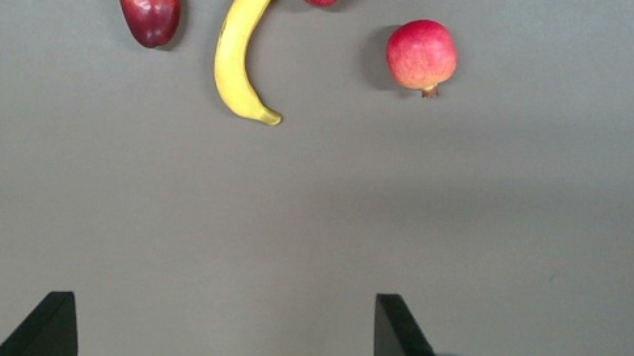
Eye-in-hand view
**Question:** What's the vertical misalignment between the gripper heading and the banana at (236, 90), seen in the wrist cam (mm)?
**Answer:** Up 68 millimetres.

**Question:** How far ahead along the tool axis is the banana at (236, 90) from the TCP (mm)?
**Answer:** 442 millimetres.

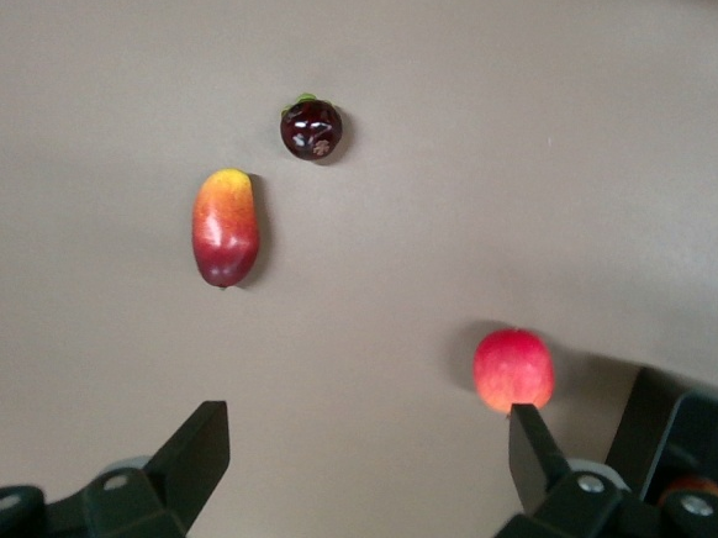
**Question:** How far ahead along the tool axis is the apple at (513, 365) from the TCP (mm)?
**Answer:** 250 millimetres.

